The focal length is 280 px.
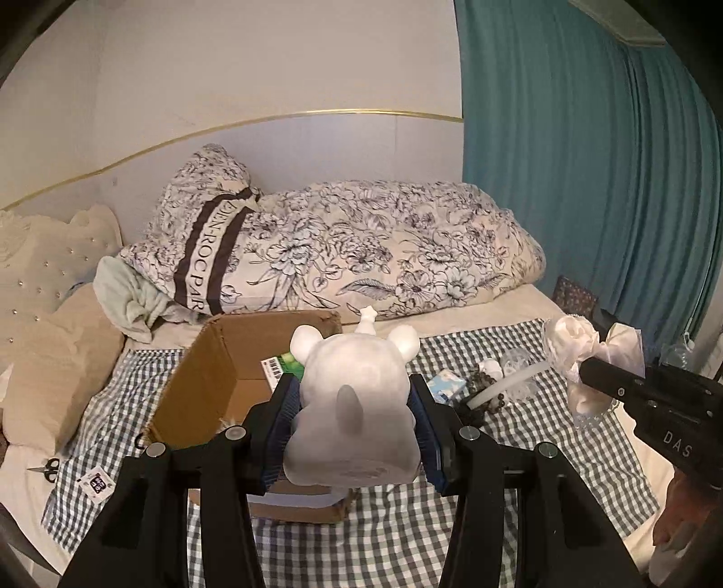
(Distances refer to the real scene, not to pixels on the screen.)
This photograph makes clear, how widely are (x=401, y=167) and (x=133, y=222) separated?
1523 millimetres

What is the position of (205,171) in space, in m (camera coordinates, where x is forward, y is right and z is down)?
(0.786, -0.503, -0.483)

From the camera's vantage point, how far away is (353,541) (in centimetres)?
25.5

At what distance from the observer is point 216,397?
0.416 metres

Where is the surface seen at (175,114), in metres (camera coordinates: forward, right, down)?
(0.939, -0.893, -0.995)

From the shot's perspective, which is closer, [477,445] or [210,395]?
[477,445]

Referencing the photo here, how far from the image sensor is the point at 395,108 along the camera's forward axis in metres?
1.008

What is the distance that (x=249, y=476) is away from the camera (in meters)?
0.062

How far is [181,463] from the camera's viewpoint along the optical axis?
0.201 feet

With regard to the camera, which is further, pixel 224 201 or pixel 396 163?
pixel 396 163

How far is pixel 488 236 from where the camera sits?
731 mm

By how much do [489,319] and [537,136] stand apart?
1.262m

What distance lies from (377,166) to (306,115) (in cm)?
40.9

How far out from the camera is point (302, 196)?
82.8 centimetres

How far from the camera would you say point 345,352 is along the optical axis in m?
0.100

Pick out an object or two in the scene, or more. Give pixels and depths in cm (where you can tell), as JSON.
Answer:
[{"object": "flowered quilt", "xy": [362, 244], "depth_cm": 65.5}, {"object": "small tag", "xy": [96, 482]}, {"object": "open cardboard box", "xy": [204, 367], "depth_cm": 39.1}, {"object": "white plush toy", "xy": [353, 407], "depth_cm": 8.2}, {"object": "teal curtain", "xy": [588, 158]}]

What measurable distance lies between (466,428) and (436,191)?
0.929m
